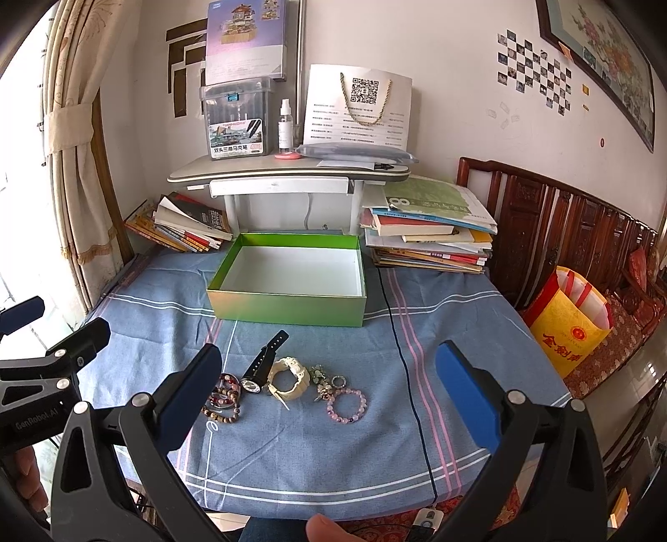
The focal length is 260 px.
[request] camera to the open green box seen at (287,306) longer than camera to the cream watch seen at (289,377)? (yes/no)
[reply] Yes.
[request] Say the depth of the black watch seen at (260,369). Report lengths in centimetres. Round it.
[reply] 34 centimetres.
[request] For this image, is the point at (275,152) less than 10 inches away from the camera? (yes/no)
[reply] No.
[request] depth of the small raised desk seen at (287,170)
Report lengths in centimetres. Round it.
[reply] 41 centimetres.
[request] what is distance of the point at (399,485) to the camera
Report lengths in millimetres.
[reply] 228 millimetres.
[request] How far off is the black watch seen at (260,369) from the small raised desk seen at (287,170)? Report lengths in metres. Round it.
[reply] 0.32 metres.
